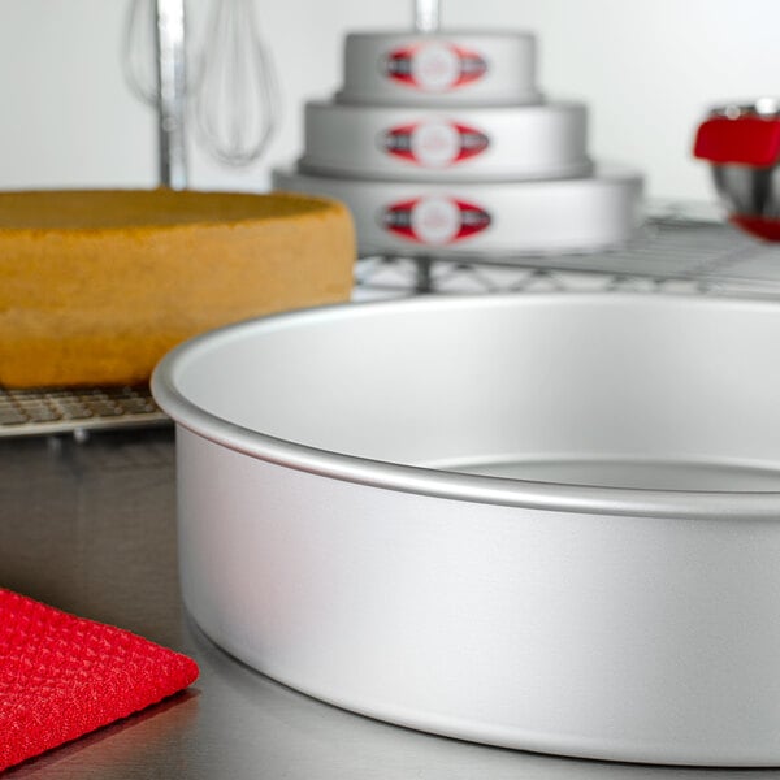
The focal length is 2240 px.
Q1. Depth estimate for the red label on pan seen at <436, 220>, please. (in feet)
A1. 6.0 ft

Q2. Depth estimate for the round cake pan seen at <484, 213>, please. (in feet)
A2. 6.0 ft

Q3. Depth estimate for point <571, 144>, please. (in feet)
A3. 6.2 ft

